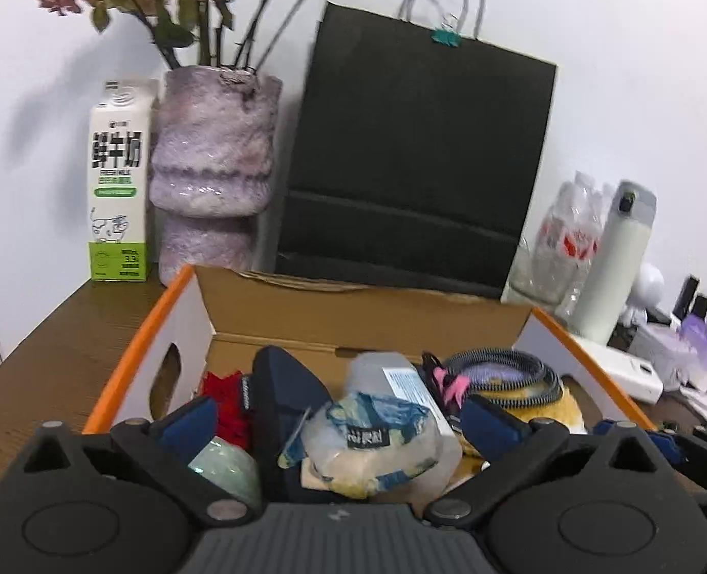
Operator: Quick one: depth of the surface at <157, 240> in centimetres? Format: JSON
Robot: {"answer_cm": 41.2}
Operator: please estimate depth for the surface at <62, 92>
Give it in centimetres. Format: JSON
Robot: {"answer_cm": 36.9}
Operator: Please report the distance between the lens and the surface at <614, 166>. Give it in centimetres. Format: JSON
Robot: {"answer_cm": 48.0}
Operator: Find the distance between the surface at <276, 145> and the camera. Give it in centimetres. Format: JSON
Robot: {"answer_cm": 42.4}
